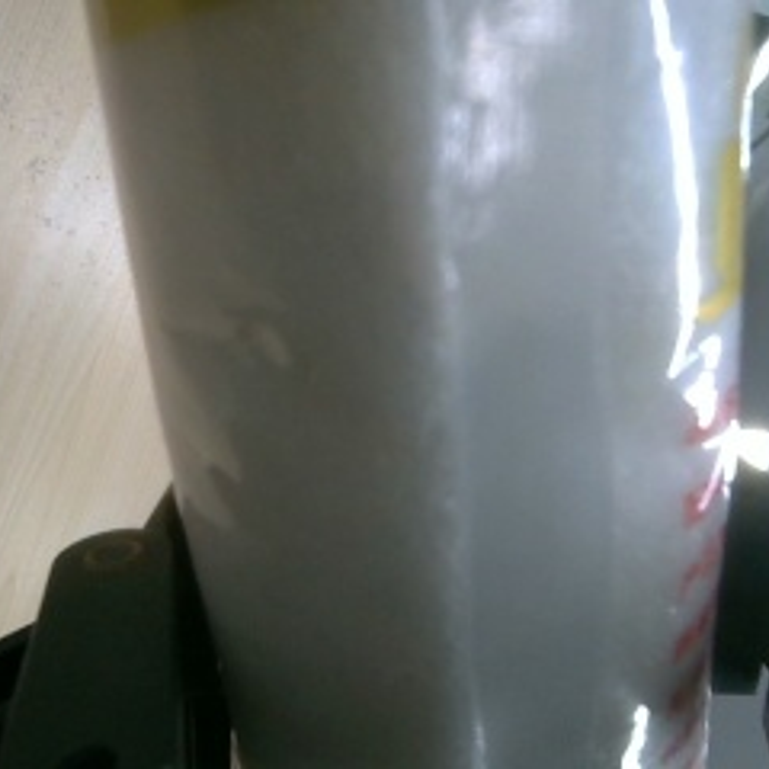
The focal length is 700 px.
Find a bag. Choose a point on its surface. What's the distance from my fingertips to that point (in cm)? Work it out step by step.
Where the fingertips would meet: at (435, 425), depth ≈ 11.2 cm
Bag: at (424, 386), depth ≈ 5.5 cm
Forward = object depth − fingertip depth = 5.5 − 11.2 = -5.7 cm
Right of the fingertips ≈ -0.5 cm
Down from the fingertips ≈ -0.6 cm
Total distance = √(forward² + right² + down²) = √((-5.7)² + (-0.5)² + (-0.6)²) = 5.8 cm
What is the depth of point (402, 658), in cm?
6.3
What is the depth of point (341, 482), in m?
0.06
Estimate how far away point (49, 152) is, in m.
0.23
